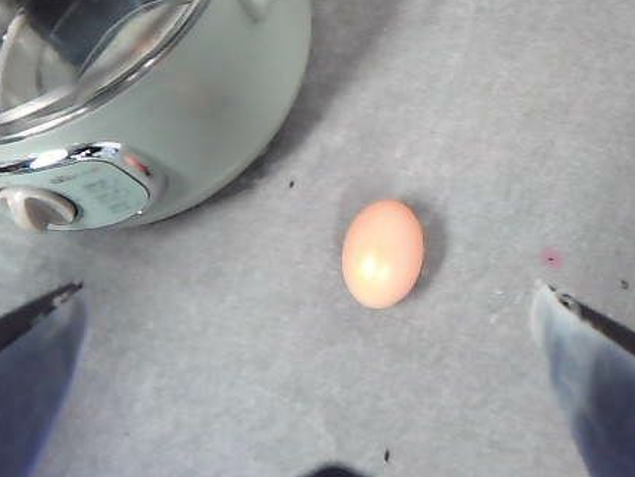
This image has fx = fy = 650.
**Question:** A card covers exactly one half of the image, right or left. Which half must it be if the lid is showing?
**Answer:** Right

**Question:** Turn the image a quarter turn counterclockwise. Which of the egg at (x=383, y=242) or the lid would then be further right?
**Answer:** The egg

**Question:** If a robot misplaced the lid onto the egg at (x=383, y=242)'s location, which direction in the image fixes it, left or right?
**Answer:** Left

**Question:** Scanning the photo from top to bottom, which of the egg at (x=383, y=242) or the lid would you reach last?
**Answer:** The egg

